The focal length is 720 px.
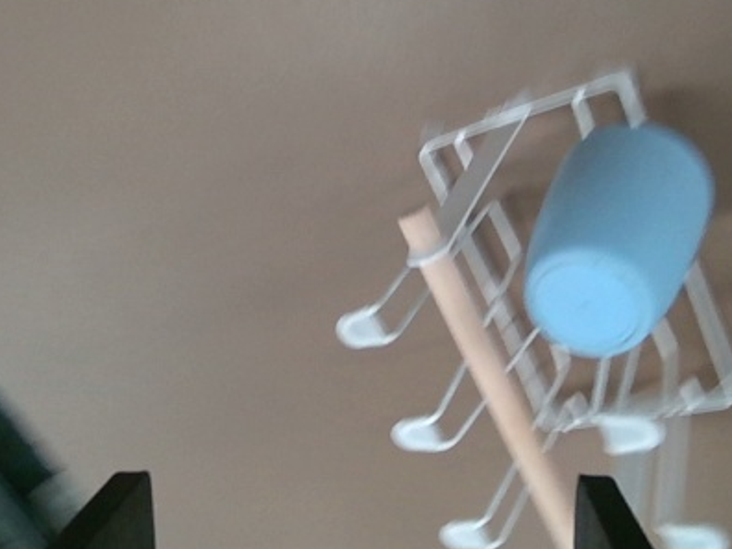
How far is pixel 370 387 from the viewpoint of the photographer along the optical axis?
0.590 meters

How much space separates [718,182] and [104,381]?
0.592m

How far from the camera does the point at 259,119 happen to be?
1.631ft

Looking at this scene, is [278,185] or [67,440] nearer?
[278,185]

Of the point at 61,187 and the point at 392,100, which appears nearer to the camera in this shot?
the point at 392,100

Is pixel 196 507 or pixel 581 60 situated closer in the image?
pixel 581 60

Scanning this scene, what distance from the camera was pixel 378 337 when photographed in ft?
1.144

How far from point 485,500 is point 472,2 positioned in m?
0.406

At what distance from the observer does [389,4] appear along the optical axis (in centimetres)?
41.9

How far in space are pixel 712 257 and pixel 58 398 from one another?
660 mm

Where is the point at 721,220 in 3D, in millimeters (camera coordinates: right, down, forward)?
(208, -31, 404)

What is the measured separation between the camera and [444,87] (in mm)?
432

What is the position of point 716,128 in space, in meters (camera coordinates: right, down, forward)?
(0.193, -0.080, 0.379)

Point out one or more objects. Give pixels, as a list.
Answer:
- cup holder (551, 348)

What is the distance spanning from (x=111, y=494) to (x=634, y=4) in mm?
347

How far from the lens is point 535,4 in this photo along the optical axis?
385 millimetres

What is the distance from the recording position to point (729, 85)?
0.366 m

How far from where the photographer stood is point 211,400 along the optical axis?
678 millimetres
